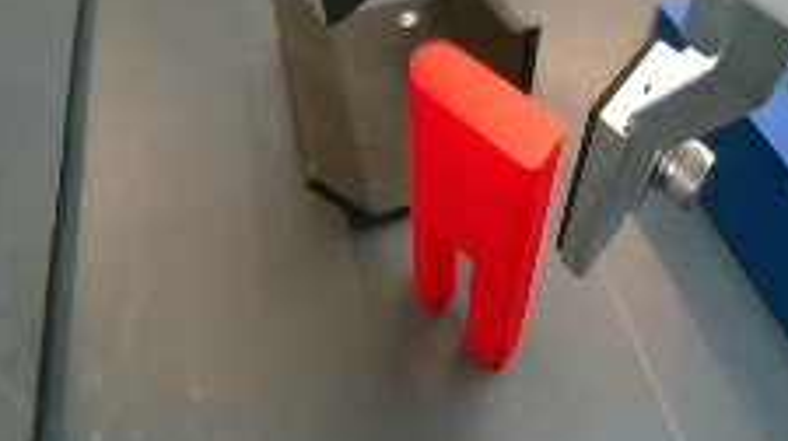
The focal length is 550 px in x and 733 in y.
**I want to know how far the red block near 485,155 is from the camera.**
Estimated at 16.6 centimetres.

